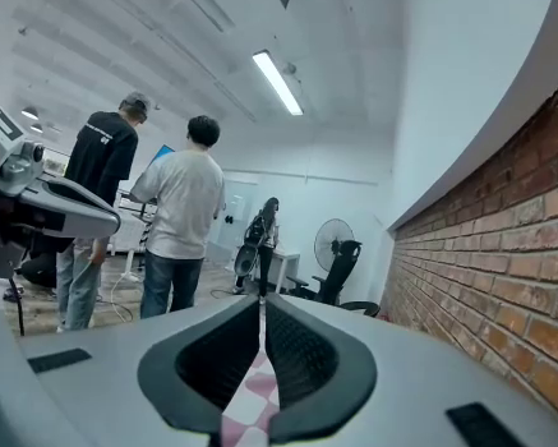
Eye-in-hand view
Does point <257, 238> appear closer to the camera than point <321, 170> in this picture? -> Yes.
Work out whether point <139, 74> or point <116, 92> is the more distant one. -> Point <116, 92>.
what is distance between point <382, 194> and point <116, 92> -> 21.3 ft.
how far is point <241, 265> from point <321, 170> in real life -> 7.0 ft.
